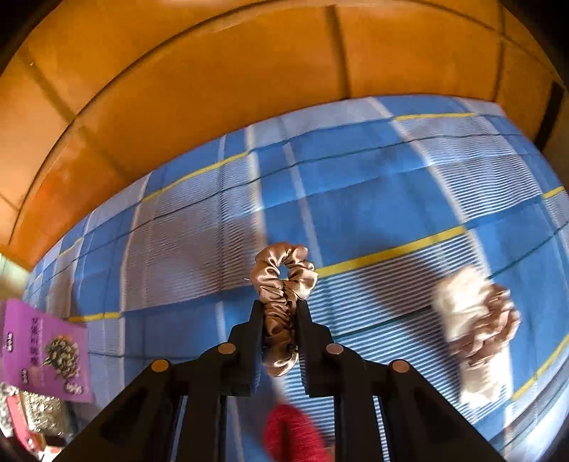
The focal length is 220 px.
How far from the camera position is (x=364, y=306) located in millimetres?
138

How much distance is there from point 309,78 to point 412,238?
0.819 feet

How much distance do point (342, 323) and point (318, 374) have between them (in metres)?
0.07

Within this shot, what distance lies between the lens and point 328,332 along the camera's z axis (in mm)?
89

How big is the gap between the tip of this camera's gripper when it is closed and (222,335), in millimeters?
59

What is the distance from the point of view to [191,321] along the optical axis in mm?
166

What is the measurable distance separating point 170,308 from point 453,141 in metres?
0.35

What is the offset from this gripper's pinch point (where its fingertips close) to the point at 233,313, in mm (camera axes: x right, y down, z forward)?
(-36, 14, 30)

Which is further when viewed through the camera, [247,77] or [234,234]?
[247,77]

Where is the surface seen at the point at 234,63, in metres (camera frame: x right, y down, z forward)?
(-0.056, -0.235, 0.199)

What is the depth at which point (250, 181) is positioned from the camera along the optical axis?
0.703ft

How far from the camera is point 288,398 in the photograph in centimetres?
12.2

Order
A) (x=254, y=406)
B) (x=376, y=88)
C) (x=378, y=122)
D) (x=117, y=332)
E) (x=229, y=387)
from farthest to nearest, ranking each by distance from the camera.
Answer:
(x=376, y=88) → (x=378, y=122) → (x=117, y=332) → (x=254, y=406) → (x=229, y=387)

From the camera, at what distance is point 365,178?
0.18m

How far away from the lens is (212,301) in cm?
16.8

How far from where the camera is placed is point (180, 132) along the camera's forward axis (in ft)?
0.89

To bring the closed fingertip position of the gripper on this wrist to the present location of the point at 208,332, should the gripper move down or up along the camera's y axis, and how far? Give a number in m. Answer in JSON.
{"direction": "down", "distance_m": 0.030}

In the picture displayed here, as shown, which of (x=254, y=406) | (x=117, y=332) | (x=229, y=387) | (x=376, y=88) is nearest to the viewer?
(x=229, y=387)

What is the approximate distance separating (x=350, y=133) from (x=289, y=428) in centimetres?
26.7

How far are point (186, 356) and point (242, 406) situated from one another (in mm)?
62

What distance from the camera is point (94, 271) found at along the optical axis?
23.5 centimetres

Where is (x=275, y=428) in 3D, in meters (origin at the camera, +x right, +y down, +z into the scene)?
(-0.002, 0.104, 0.094)

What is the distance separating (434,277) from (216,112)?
0.32m

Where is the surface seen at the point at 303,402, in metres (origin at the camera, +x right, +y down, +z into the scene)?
(0.016, 0.103, 0.119)

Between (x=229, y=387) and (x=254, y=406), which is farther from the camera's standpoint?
(x=254, y=406)

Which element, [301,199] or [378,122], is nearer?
[301,199]

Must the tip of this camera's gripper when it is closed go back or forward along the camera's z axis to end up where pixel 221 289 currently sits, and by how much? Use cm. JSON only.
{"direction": "forward", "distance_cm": 4.2}
